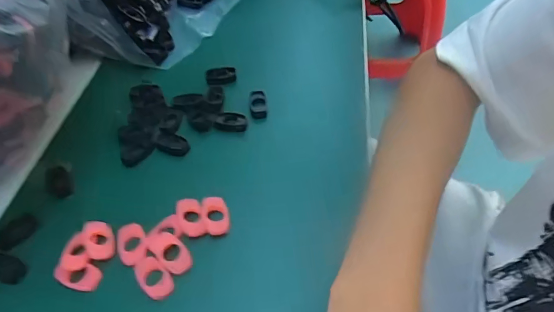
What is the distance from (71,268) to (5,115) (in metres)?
0.12

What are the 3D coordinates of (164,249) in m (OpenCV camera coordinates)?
(-0.081, 0.067, 0.287)

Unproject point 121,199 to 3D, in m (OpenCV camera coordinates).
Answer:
(-0.135, 0.038, 0.349)

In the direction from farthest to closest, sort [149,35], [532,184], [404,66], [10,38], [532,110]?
1. [404,66]
2. [149,35]
3. [532,184]
4. [532,110]
5. [10,38]

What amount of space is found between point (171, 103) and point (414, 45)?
1.49 m

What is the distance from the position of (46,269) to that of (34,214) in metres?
0.06

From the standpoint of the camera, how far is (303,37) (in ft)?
2.08

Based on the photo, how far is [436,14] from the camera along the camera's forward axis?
129.9 cm

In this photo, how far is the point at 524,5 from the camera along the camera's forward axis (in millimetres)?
268

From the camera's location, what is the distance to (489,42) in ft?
0.91

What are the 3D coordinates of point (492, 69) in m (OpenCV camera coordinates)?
(0.147, -0.059, 0.274)

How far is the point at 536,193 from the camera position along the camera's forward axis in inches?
11.93

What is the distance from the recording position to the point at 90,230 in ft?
0.98

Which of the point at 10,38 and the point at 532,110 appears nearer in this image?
the point at 10,38

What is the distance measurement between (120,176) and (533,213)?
1.114ft

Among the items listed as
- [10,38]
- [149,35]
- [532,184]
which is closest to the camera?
[10,38]

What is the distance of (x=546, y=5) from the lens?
0.832ft

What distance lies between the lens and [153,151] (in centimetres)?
35.2

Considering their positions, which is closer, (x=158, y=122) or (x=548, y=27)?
(x=548, y=27)

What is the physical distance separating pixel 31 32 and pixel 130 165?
13.5 centimetres

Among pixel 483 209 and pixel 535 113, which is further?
pixel 483 209

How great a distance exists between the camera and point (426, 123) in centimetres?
29.7

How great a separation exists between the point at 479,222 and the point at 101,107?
0.41m
